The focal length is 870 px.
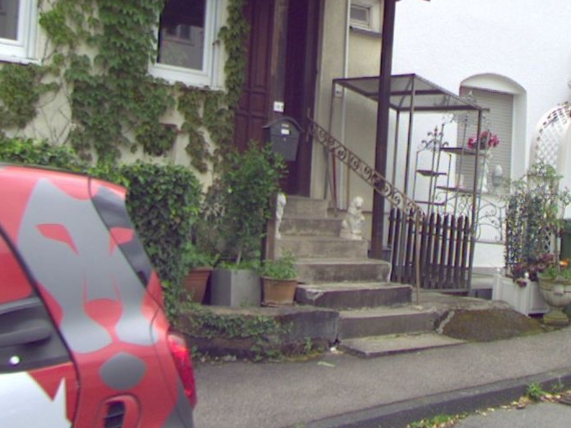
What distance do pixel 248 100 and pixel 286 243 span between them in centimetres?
184

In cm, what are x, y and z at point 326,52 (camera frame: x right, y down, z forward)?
(43, -163, 904)

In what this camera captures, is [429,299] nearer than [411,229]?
Yes

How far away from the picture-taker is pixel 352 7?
9418mm

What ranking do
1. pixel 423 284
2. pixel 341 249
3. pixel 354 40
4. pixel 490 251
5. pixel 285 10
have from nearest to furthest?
pixel 285 10 < pixel 341 249 < pixel 423 284 < pixel 354 40 < pixel 490 251

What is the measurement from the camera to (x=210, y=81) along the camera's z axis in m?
8.12

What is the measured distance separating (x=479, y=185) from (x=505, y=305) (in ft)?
5.21

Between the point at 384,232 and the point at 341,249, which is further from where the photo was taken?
the point at 384,232

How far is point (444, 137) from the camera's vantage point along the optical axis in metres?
9.84

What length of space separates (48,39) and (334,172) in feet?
10.9

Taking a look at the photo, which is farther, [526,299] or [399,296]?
[526,299]

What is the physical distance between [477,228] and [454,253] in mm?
429

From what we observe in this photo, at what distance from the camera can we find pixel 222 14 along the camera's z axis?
8.31 meters

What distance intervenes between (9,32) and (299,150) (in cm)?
314

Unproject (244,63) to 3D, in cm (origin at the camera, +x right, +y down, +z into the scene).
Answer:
(-40, -145, 862)

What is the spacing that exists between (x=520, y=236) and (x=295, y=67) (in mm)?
2832

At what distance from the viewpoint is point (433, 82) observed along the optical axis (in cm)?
994

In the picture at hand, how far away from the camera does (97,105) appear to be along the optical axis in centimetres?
749

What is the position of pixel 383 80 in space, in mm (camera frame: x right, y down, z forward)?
(934, -1231, 8228)

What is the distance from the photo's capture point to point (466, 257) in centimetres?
1022

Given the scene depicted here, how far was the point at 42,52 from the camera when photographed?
7.13m

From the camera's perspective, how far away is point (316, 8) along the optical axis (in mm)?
8995

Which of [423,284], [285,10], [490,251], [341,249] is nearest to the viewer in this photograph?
[285,10]
